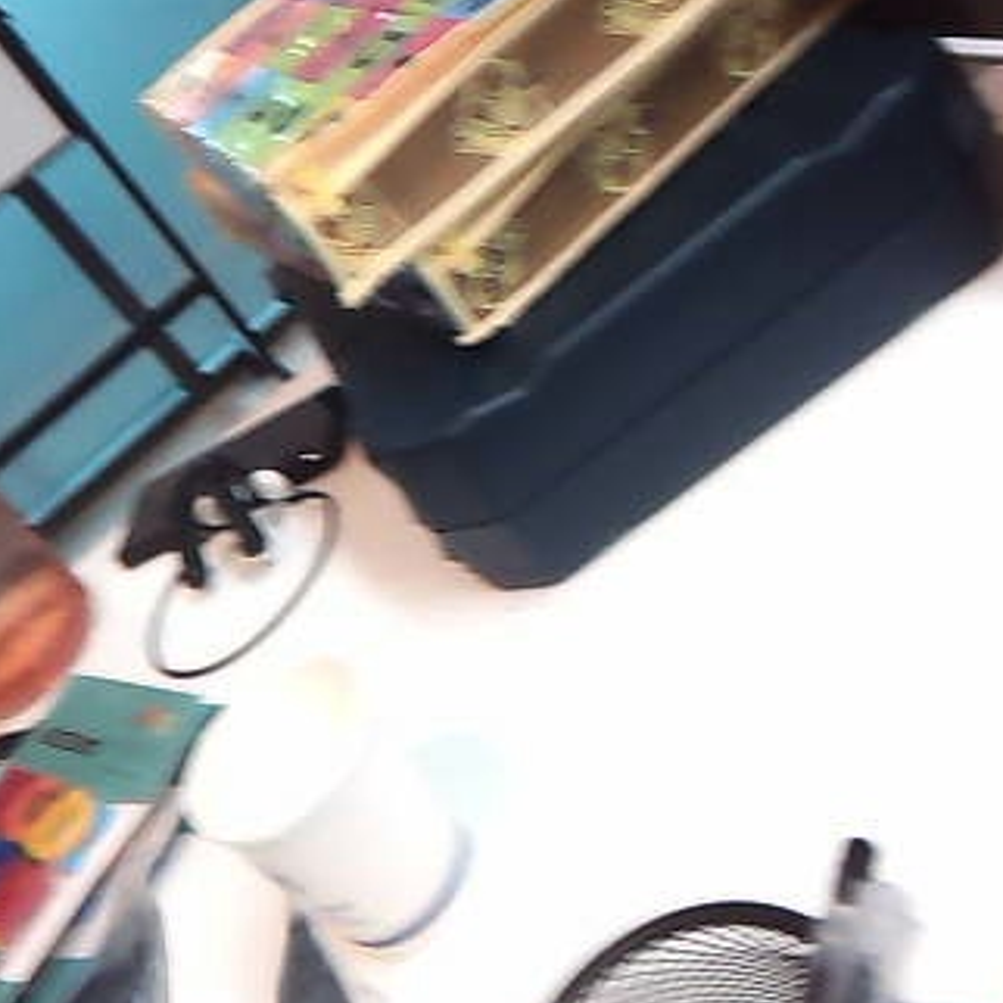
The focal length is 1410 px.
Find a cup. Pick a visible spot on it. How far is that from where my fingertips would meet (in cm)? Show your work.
Where the fingertips would meet: at (215, 939), depth ≈ 9.6 cm
Cup: at (300, 780), depth ≈ 44.4 cm
Ahead = object depth − fingertip depth = 44.4 − 9.6 = 34.8 cm
Right of the fingertips ≈ -0.6 cm
Down from the fingertips ≈ 8.6 cm
Total distance = √(ahead² + right² + down²) = √(34.8² + (-0.6)² + 8.6²) = 35.9 cm
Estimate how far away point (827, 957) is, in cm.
26.4
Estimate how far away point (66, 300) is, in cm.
299.3
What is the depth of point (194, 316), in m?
2.942
